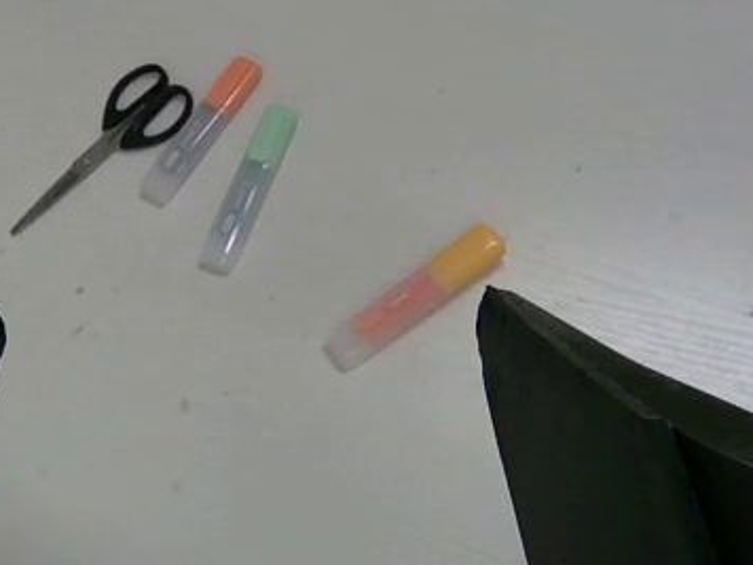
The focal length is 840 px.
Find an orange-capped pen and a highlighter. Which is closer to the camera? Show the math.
Orange-capped pen: at (242, 77), depth ≈ 57.5 cm
Highlighter: at (462, 263), depth ≈ 48.5 cm
Depths: 48.5 < 57.5
Closer to the camera: highlighter
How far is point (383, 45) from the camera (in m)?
0.576
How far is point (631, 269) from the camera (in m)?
0.478
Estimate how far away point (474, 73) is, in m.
0.552
